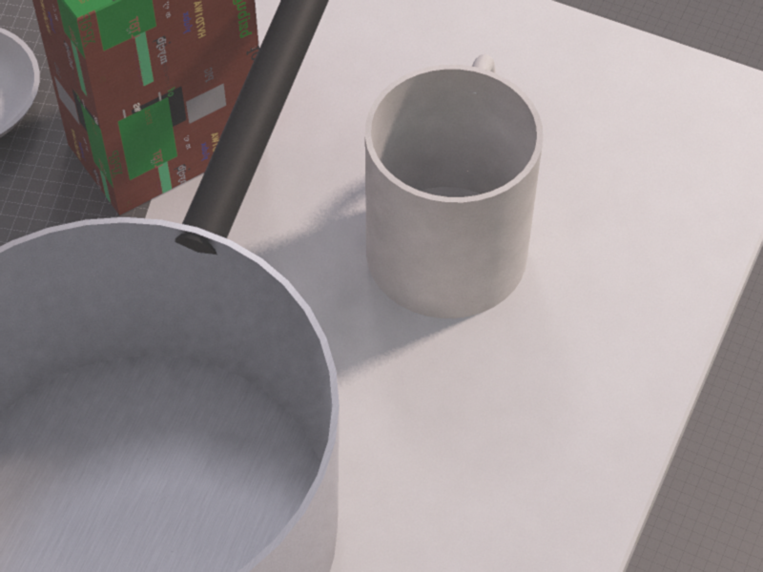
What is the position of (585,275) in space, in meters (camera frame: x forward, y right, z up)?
(0.873, 0.109, 0.006)

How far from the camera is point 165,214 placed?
2.936ft

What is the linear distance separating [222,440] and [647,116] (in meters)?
0.314

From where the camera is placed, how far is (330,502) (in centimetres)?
71.7

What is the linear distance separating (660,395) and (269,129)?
24.1 centimetres

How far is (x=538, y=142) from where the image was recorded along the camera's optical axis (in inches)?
31.27

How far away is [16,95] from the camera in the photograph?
0.934m

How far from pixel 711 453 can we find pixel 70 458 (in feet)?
3.068

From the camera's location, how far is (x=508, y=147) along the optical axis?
33.44 inches

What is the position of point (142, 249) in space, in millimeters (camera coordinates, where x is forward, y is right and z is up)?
(764, -112, 17)

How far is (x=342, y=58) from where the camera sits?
959 mm

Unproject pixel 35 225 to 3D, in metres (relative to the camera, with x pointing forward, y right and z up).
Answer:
(0.890, -0.188, 0.033)

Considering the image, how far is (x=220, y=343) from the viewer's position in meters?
0.815

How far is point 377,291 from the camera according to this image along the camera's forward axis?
0.867 metres

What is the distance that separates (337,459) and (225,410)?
0.119m

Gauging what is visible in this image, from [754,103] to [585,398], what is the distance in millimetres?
225

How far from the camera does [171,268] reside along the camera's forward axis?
2.540ft

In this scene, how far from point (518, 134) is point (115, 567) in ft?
0.962
